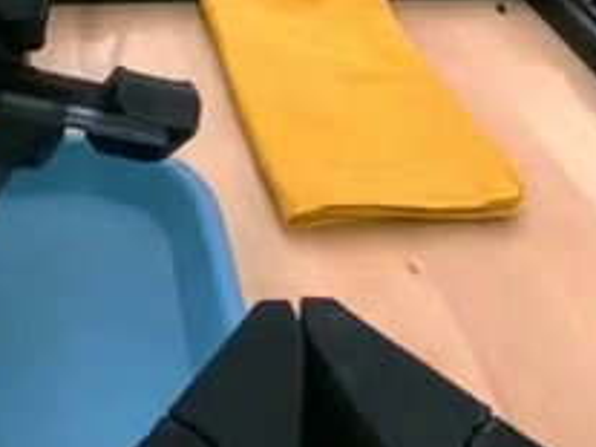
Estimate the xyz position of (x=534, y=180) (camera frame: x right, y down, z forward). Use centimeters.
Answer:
(11.5, -2.2, 47.6)

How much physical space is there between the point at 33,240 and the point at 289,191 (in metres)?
0.117

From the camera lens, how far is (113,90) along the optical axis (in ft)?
1.084

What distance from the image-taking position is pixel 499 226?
443 mm

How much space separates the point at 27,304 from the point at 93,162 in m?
0.080

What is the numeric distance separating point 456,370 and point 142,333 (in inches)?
4.79

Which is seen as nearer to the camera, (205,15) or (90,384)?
(90,384)

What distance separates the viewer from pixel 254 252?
0.408m

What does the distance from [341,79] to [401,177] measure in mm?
89

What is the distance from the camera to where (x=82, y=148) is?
0.415 metres

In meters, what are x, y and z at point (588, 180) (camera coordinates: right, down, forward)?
(0.143, -0.022, 0.482)

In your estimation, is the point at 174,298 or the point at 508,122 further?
the point at 508,122

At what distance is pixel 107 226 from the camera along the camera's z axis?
40.6 cm

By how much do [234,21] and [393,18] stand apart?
99 mm

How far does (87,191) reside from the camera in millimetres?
420

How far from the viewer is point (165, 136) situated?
13.41 inches

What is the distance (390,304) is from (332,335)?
0.303 m

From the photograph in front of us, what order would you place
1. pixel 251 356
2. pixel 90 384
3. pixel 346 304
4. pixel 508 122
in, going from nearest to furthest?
pixel 251 356, pixel 90 384, pixel 346 304, pixel 508 122

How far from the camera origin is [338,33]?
0.552 m

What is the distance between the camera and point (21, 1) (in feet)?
0.940

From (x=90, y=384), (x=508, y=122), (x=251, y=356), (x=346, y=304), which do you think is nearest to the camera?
(x=251, y=356)

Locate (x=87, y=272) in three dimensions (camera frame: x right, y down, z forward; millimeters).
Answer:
(-88, 20, 382)

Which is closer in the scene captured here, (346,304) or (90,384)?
(90,384)
